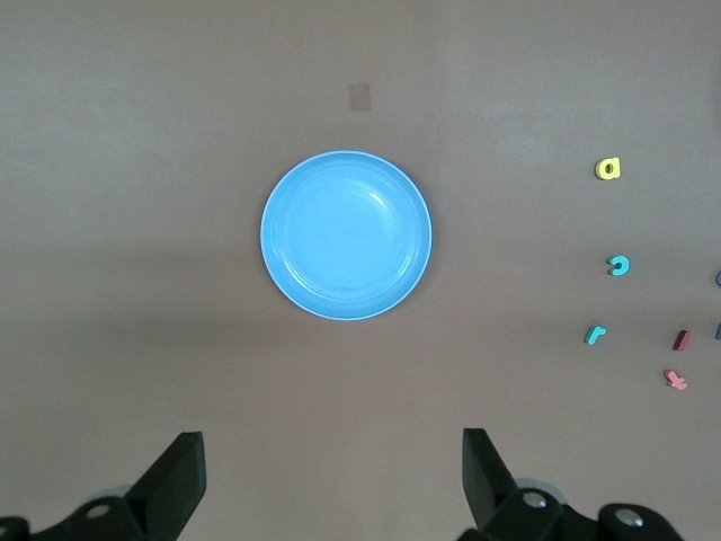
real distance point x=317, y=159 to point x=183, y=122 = 16.0 centimeters
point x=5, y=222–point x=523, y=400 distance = 68.1 centimeters
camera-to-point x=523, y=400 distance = 58.3 centimeters
